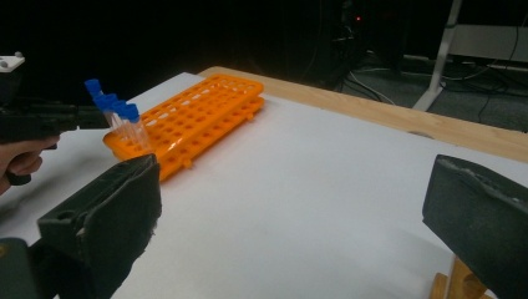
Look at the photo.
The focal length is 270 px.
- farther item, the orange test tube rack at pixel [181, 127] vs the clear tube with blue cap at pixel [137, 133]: the orange test tube rack
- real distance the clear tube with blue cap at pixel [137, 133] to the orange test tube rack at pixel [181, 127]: 7 centimeters
